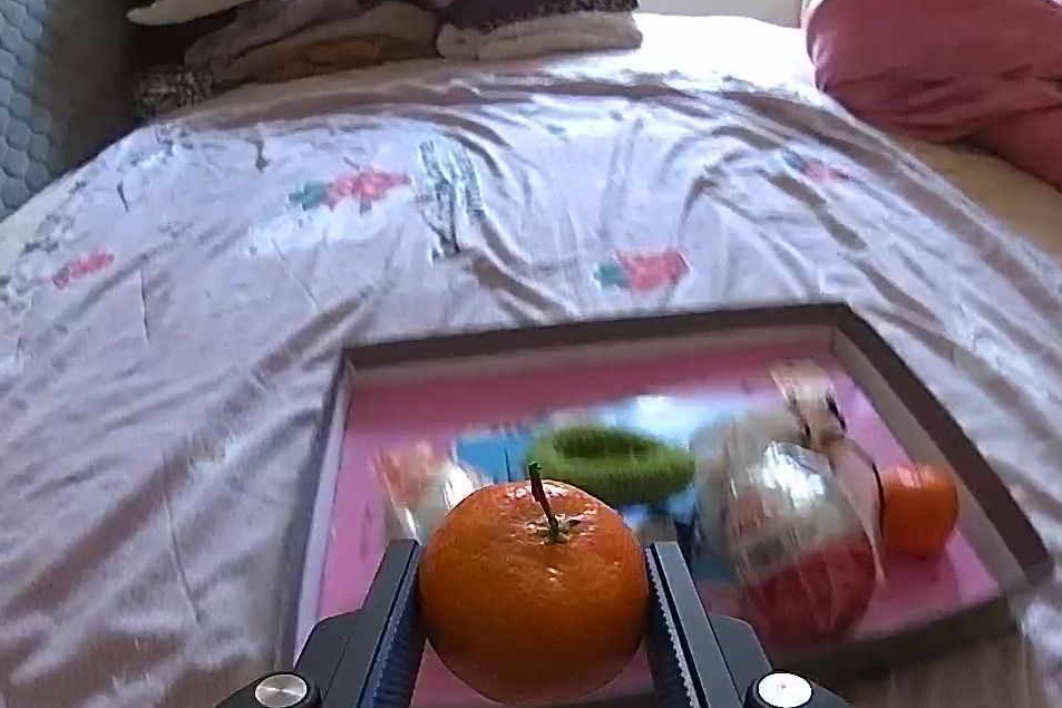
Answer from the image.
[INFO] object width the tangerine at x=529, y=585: 0.037 metres
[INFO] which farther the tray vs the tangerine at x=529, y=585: The tray
